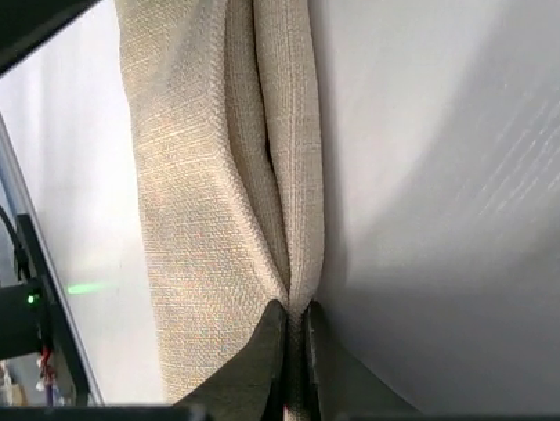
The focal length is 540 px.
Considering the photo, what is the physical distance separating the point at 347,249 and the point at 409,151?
3.2 centimetres

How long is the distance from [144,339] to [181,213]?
0.141 meters

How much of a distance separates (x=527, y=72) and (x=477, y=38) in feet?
0.040

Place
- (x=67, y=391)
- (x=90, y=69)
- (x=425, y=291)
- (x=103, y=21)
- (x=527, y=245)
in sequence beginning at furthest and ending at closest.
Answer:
(x=67, y=391) > (x=90, y=69) > (x=103, y=21) > (x=425, y=291) > (x=527, y=245)

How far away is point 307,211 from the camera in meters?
0.133

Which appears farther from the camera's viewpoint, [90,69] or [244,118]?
[90,69]

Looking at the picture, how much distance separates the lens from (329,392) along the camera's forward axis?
83 millimetres

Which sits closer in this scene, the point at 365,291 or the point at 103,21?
the point at 365,291

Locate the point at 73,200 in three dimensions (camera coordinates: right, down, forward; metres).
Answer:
(-0.135, -0.006, 0.362)

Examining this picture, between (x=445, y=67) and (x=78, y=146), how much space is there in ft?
0.909

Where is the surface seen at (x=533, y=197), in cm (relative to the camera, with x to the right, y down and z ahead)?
(4.3, -0.2, 9.1)

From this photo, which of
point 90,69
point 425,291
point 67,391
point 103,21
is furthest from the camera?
point 67,391

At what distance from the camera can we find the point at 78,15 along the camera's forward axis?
0.356 feet

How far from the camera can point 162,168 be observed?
0.545 feet

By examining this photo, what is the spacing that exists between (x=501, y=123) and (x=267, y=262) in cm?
6.7

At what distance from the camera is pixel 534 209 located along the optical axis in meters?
0.091

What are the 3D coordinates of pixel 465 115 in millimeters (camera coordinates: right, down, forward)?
(35, -18, 101)

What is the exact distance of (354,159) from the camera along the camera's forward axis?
128 millimetres

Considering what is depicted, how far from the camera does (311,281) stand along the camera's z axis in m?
0.136

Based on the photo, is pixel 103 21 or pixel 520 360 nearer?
pixel 520 360

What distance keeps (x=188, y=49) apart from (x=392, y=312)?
0.280 ft

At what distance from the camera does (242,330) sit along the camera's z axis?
0.152 meters

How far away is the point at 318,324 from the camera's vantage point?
121mm
